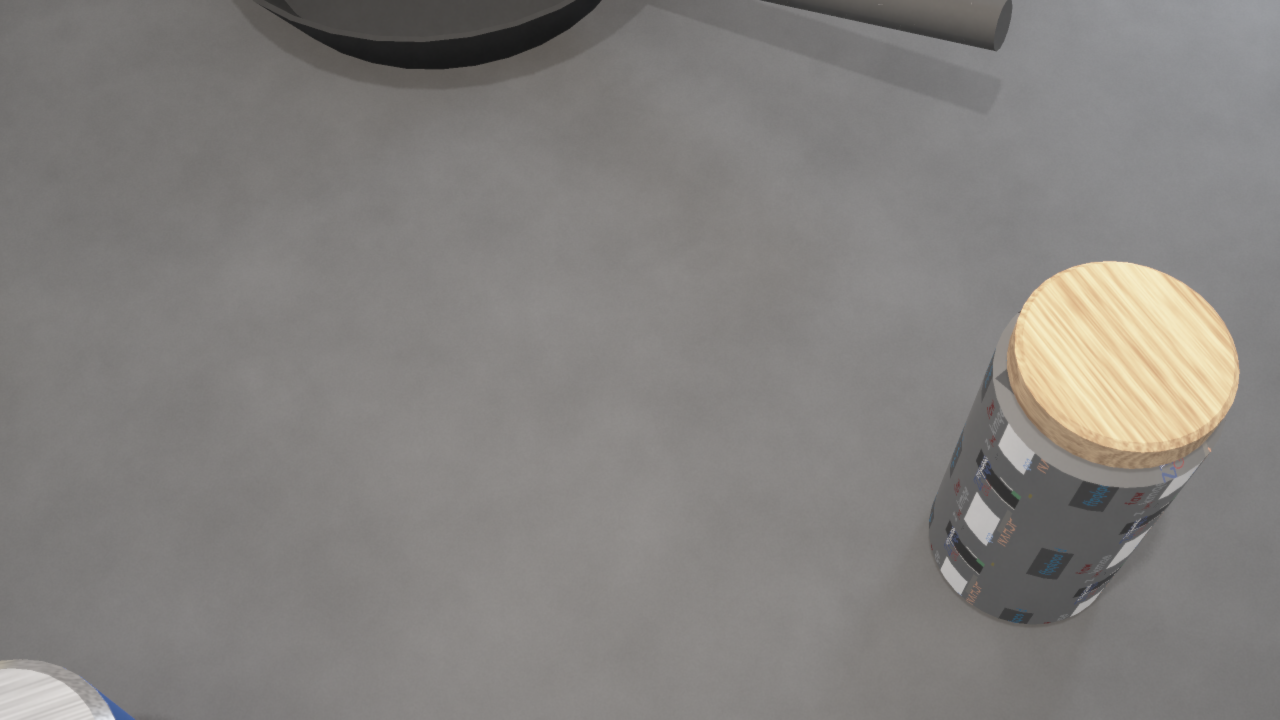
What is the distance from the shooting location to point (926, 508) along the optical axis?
1.768 feet

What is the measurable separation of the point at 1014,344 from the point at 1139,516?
7.1 cm

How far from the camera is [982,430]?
437 mm

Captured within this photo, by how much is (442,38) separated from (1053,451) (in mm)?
334

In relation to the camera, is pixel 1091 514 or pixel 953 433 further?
pixel 953 433

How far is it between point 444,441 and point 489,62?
201 mm

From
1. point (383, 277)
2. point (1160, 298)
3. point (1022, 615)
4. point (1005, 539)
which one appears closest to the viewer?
point (1160, 298)

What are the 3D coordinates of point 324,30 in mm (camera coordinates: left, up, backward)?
(140, 146, -609)

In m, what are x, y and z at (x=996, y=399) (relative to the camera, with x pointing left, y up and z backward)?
(-0.108, -0.012, -0.419)

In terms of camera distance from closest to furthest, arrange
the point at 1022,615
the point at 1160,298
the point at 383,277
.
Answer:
the point at 1160,298 < the point at 1022,615 < the point at 383,277

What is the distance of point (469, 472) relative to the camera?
55.1cm

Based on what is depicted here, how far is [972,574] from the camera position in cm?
49.5

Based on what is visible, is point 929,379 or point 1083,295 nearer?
point 1083,295

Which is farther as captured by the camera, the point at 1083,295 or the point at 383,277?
the point at 383,277

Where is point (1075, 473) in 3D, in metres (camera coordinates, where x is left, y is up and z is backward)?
(-0.128, -0.033, -0.404)

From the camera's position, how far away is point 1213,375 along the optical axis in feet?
1.30

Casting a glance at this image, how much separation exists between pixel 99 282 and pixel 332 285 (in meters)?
0.10

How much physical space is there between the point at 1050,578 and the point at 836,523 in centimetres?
9.3

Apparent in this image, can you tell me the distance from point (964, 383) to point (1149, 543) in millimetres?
95

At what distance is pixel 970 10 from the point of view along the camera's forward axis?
1.873 feet

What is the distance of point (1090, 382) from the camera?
0.40 meters

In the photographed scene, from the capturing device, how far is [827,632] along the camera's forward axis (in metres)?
0.52

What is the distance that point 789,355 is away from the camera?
57.4 cm
